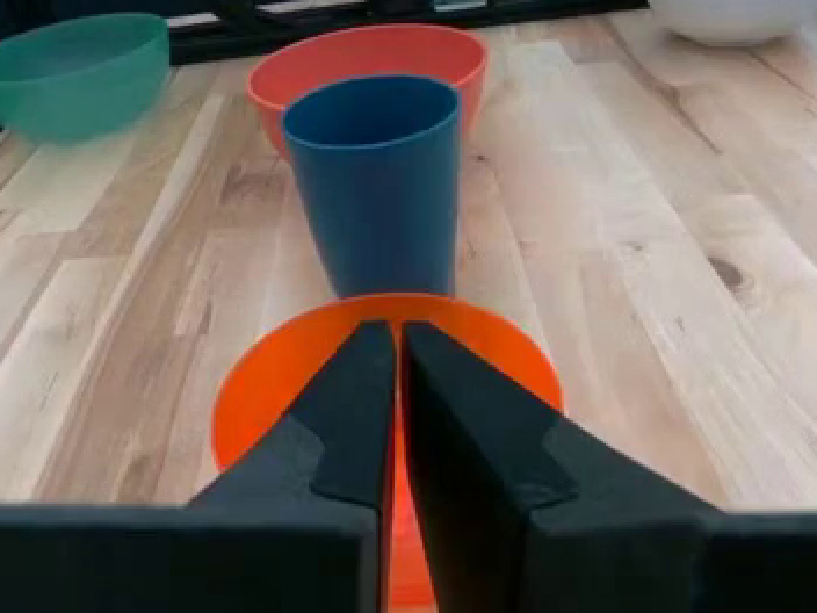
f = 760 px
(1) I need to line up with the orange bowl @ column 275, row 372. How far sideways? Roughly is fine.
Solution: I'd say 3 cm to the left.
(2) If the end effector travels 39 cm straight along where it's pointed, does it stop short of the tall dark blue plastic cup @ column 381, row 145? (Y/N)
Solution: N.
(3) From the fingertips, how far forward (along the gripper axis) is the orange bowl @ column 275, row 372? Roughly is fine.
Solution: The orange bowl @ column 275, row 372 is 16 cm ahead.
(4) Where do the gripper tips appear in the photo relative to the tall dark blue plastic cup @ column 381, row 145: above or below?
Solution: In the photo, the gripper tips are below the tall dark blue plastic cup @ column 381, row 145.
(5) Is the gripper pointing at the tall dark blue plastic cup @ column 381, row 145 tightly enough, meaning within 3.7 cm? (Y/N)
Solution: Y.
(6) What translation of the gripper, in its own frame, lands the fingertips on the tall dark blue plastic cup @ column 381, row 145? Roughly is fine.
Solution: Move 1 cm to the right, 2 cm down and 19 cm forward.
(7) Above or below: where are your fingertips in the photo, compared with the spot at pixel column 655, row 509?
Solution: In the photo, the fingertips are above the spot at pixel column 655, row 509.
